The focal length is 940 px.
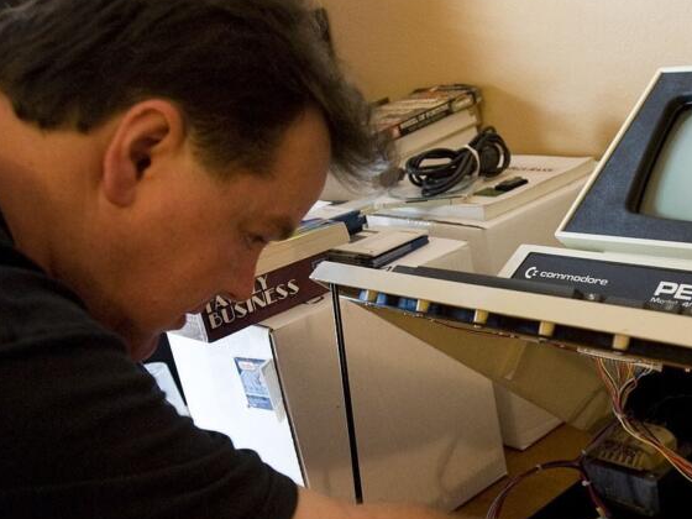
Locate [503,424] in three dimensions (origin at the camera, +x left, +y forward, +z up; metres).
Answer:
(-0.23, 1.33, -0.24)

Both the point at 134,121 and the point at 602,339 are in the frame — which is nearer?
the point at 602,339

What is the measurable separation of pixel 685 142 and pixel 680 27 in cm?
35

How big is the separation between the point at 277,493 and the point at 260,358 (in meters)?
0.47

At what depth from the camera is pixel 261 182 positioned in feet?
2.72

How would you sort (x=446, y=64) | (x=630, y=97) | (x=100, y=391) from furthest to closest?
(x=446, y=64), (x=630, y=97), (x=100, y=391)

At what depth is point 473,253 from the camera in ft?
4.06

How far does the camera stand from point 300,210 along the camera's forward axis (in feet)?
2.94

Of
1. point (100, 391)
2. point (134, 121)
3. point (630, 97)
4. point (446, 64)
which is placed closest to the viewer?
point (100, 391)

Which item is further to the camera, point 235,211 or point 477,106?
point 477,106

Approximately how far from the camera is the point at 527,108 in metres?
1.49

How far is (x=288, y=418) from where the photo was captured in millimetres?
1082

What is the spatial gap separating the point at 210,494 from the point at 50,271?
0.32 m

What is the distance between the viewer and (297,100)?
84cm

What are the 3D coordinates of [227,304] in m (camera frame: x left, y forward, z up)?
(0.13, 1.07, -0.05)

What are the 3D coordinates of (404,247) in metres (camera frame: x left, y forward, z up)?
(-0.08, 1.19, 0.01)

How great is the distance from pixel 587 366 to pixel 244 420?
1.41 feet

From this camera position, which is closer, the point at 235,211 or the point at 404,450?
the point at 235,211

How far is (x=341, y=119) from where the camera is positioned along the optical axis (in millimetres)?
916

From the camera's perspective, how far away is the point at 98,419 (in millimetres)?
584

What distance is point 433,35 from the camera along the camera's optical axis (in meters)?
1.61

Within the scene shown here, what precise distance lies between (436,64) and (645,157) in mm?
736

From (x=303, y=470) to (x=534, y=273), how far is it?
38cm
